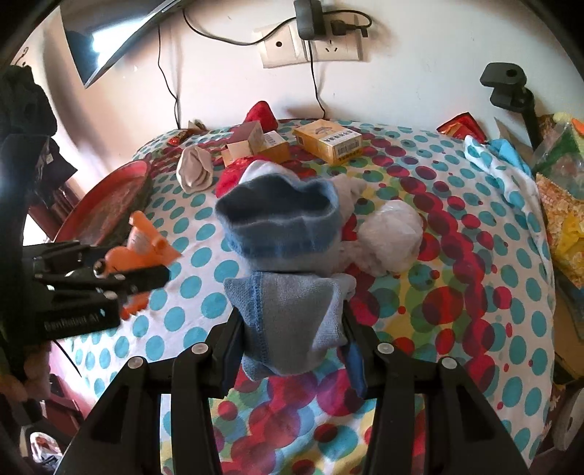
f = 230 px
- Can you measure the spot at pixel column 395, row 71 to the spot at pixel column 412, row 303?
(A) 0.157 m
(B) 0.334 m
(C) 0.712 m
- B
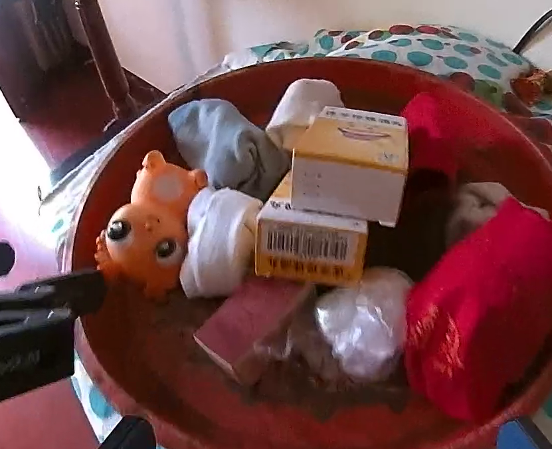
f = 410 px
- Can you measure the spot at pixel column 264, row 66 to the spot at pixel column 118, row 283?
(A) 0.376 m
(B) 0.226 m
- B
